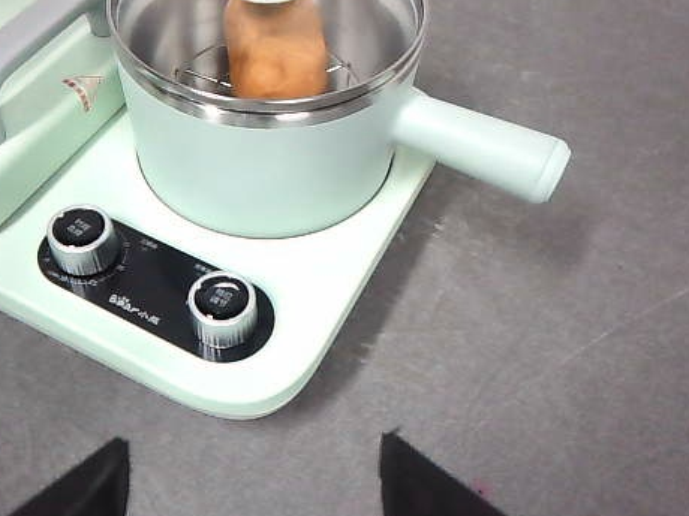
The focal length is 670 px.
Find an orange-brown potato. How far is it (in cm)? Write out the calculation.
Location: (276, 41)
Opposite edges: (228, 48), (326, 46)
Apparent span = √((326 − 228)² + (48 − 46)²) = 98 px
Actual span ≈ 5.0 cm
Depth = focal length × actual span / apparent span = 670 × 5.0 / 98 = 34.2 cm
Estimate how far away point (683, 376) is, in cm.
38.4
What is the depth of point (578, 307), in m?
0.410
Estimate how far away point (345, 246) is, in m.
0.367
